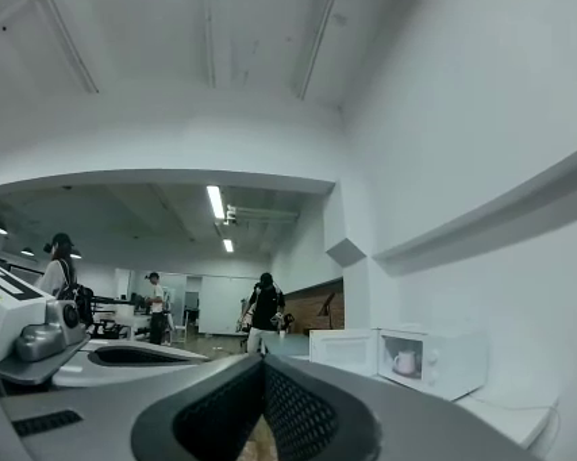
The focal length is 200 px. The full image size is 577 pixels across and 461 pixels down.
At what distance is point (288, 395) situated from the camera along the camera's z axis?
7.5 cm

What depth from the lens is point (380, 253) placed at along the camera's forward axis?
1.344 metres

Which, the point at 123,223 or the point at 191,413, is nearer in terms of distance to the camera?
the point at 191,413

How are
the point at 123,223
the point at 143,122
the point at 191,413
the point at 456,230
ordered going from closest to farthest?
the point at 191,413, the point at 456,230, the point at 143,122, the point at 123,223

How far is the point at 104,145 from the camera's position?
1415mm

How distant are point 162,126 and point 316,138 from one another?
4.699 ft

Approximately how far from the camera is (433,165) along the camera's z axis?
3.067 ft

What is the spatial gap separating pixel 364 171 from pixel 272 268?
14.633ft

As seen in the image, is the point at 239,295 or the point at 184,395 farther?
the point at 239,295

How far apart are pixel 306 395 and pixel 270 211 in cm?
371.9

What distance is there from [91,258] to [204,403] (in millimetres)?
6993

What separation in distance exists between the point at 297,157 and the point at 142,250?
525.1 centimetres

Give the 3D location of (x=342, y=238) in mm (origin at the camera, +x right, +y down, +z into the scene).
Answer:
(405, 57, 1515)

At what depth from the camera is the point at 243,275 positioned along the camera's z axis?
5344 mm

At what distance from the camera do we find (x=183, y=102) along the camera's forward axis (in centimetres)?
174.2

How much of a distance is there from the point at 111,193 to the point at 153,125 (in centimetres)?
325.6

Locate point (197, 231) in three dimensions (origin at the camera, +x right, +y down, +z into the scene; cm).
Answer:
(-249.1, 0.3, 531.0)

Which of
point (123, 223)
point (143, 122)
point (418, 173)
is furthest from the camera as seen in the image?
point (123, 223)

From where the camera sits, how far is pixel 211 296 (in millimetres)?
5110

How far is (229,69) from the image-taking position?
1.726 m

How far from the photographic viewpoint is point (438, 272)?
3.308 ft

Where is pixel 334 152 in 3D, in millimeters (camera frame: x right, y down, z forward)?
(431, -732, 1865)
